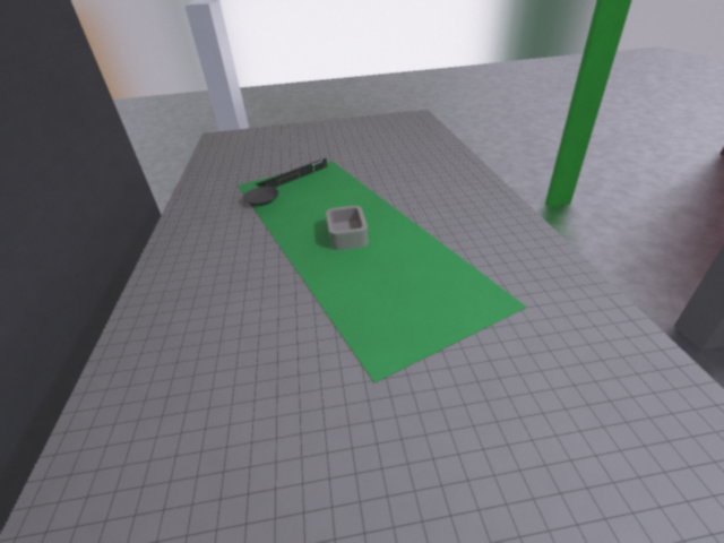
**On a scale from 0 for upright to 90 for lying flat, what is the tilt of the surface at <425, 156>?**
Roughly 90°

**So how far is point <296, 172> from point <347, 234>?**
Roughly 28.0 centimeters

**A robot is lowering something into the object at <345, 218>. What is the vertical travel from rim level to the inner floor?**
Roughly 2.3 centimeters

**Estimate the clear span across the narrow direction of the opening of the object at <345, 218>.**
Roughly 4.4 centimeters

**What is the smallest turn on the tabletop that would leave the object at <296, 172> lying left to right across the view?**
Roughly 42°

